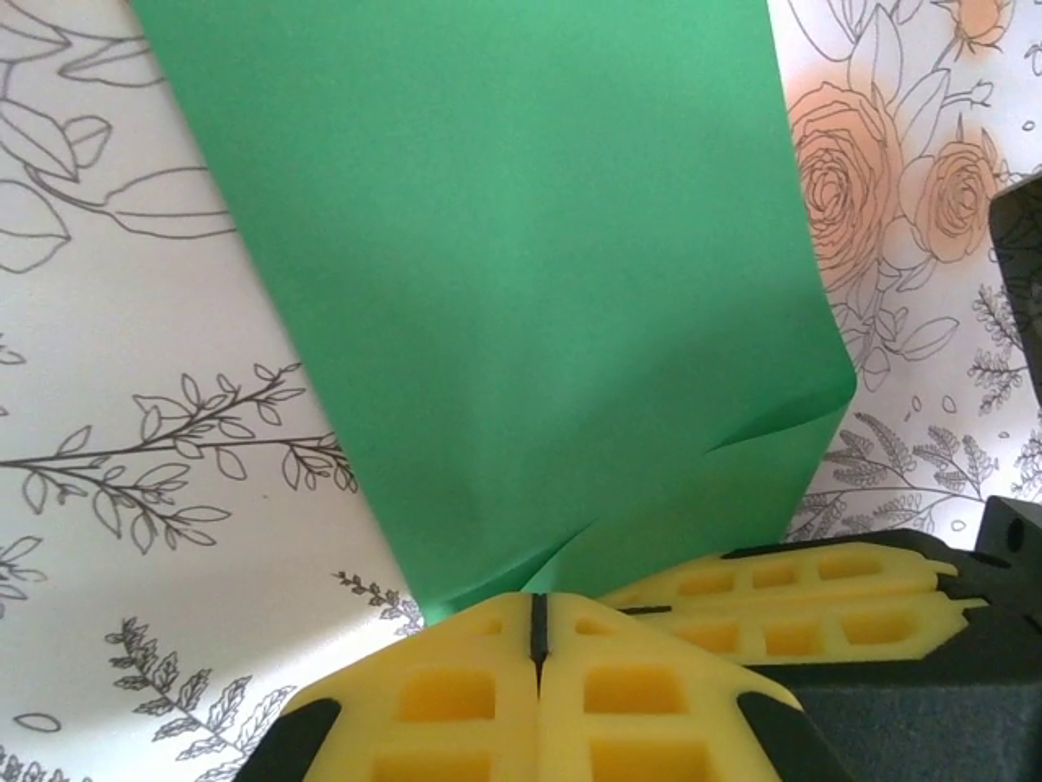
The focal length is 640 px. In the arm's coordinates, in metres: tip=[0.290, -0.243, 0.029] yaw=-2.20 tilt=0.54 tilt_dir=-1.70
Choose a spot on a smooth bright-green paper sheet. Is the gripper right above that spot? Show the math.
Smooth bright-green paper sheet: at (518, 212)
Spot straight below the gripper: (497, 581)
Error right in the picture: about 0.004 m
Error up in the picture: about 0.060 m
Picture right, in the arm's axes = (cos(yaw), sin(yaw)) = (cos(-2.20), sin(-2.20)) = (-0.589, -0.808)
Picture up, in the arm's axes = (-sin(yaw), cos(yaw)) = (0.808, -0.589)
Move = error right * picture right + error up * picture up = 0.004 * (-0.589, -0.808) + 0.060 * (0.808, -0.589) = (0.046, -0.039) m
Target = tip + move = (0.290, -0.243) + (0.046, -0.039) = (0.336, -0.282) m
Length of the move = sqrt(0.046^2 + (-0.039)^2) = 0.060 m
Lined up (within 0.02 m)? 0.060 >= 0.02, so no
